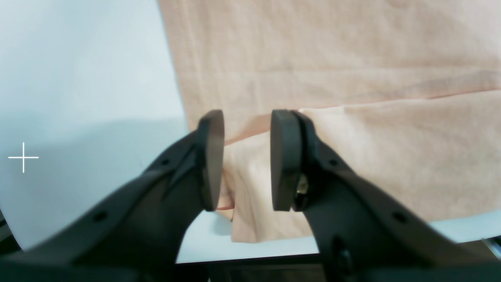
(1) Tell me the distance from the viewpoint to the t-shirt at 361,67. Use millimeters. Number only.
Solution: 153
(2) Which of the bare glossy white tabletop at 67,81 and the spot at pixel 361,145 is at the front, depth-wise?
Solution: spot at pixel 361,145
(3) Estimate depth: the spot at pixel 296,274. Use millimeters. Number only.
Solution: 550
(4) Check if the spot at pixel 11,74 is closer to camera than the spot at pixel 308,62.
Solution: no
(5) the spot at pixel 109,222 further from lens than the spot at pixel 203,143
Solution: no
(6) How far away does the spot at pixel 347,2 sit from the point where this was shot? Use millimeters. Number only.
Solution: 144
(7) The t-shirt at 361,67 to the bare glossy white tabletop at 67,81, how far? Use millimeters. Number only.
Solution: 231
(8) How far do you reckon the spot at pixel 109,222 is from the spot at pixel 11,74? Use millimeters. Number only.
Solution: 247
